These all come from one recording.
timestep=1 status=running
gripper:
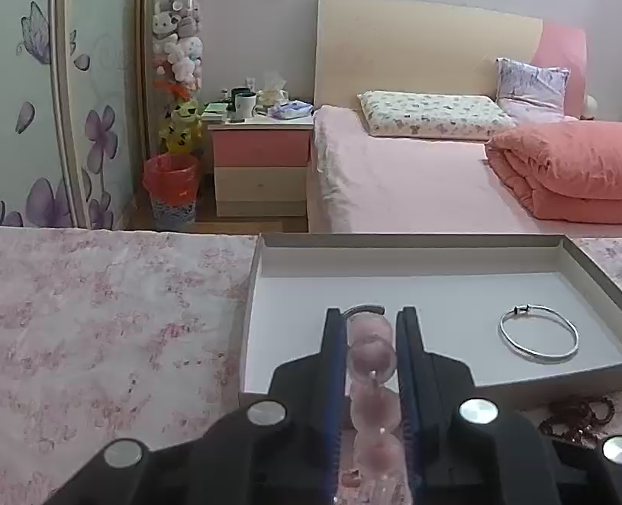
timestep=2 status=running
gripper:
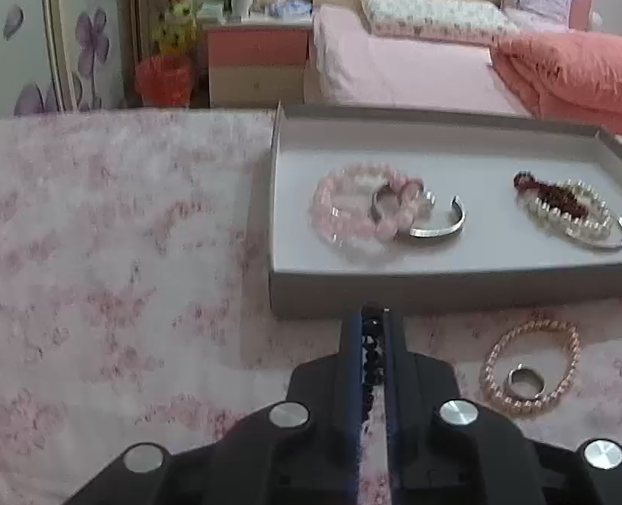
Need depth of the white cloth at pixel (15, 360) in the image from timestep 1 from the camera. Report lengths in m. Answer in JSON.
{"result_m": 0.32}
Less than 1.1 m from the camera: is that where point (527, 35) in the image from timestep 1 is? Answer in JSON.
{"result": false}
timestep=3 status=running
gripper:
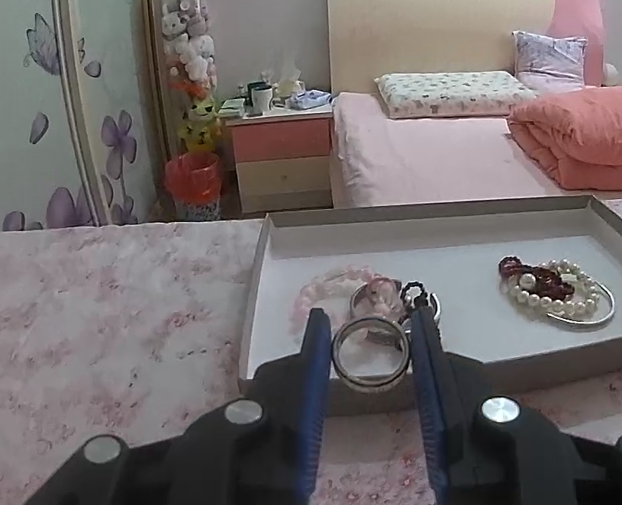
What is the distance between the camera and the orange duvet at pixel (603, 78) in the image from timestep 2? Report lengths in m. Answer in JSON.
{"result_m": 1.07}
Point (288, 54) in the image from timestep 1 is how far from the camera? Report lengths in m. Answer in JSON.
{"result_m": 2.20}
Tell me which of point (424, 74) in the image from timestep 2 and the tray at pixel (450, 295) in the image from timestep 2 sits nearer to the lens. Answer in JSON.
{"result": "tray at pixel (450, 295) in the image from timestep 2"}
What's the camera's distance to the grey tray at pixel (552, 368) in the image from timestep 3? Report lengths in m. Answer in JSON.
{"result_m": 0.25}
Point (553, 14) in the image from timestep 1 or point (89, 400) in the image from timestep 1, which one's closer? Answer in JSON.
{"result": "point (89, 400) in the image from timestep 1"}
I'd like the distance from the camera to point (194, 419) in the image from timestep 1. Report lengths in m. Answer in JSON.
{"result_m": 0.30}
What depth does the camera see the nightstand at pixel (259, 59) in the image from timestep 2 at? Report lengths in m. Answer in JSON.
{"result_m": 1.91}
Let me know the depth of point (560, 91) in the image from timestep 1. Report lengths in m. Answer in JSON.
{"result_m": 2.12}
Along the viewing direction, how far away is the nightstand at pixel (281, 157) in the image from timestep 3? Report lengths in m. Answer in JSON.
{"result_m": 2.09}
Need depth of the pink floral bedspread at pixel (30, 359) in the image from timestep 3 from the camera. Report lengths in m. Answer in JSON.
{"result_m": 0.32}
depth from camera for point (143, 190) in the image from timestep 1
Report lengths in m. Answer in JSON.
{"result_m": 2.37}
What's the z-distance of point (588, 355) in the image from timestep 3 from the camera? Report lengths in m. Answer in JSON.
{"result_m": 0.25}
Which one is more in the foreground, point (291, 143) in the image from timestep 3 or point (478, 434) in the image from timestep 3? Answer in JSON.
{"result": "point (478, 434) in the image from timestep 3"}
